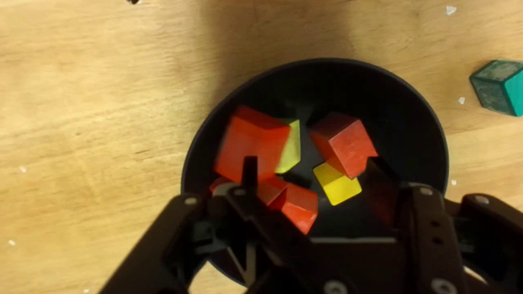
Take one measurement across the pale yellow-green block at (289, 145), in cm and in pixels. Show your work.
Real span ≈ 3.8 cm
Opposite edges: (286, 171), (294, 120)
Span in pixels = √((294 − 286)² + (171 − 120)²) = 52 px
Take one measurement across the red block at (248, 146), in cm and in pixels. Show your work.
Real span ≈ 4.0 cm
Opposite edges: (223, 137), (279, 159)
Span in pixels = √((279 − 223)² + (159 − 137)²) = 60 px
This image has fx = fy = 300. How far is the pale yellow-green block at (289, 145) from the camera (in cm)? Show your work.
Distance from the camera = focal length × real span / span in pixels = 300 × 3.8 / 52 = 21.9 cm
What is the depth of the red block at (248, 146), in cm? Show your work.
Distance from the camera = focal length × real span / span in pixels = 300 × 4.0 / 60 = 20.0 cm
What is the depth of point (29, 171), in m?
0.24
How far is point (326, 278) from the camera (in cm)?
7.0
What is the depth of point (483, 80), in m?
0.23
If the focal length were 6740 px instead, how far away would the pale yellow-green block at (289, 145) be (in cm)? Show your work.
Distance from the camera = focal length × real span / span in pixels = 6740 × 3.8 / 52 = 492.5 cm
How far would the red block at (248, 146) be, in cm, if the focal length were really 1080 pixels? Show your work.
Distance from the camera = focal length × real span / span in pixels = 1080 × 4.0 / 60 = 72.0 cm
